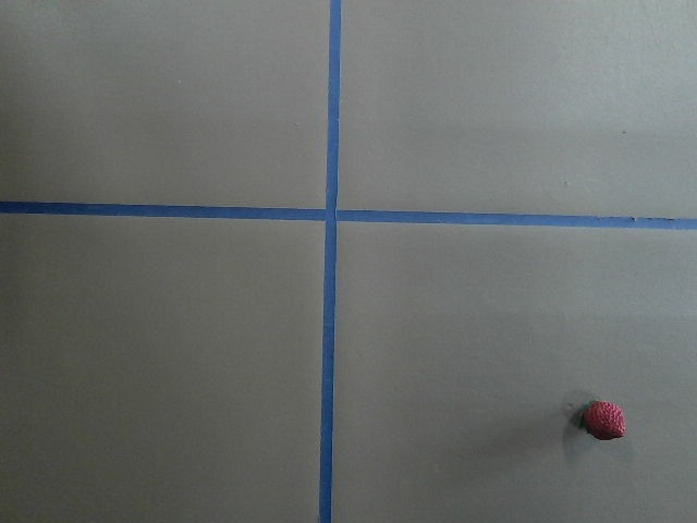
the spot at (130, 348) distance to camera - 42.2 centimetres.
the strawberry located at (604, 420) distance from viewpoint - 40.4 centimetres.
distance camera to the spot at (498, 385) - 43.1 centimetres.
